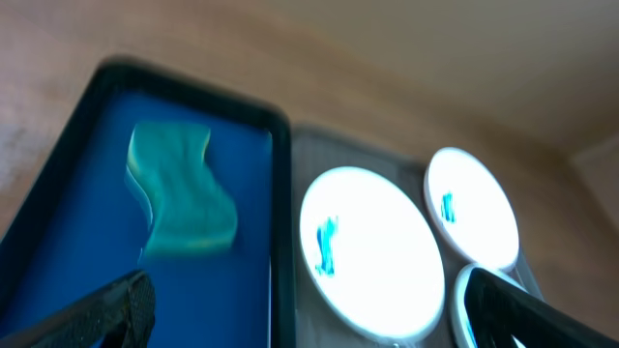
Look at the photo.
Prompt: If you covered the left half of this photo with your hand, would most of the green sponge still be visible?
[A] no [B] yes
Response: A

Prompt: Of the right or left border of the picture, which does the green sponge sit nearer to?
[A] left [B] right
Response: A

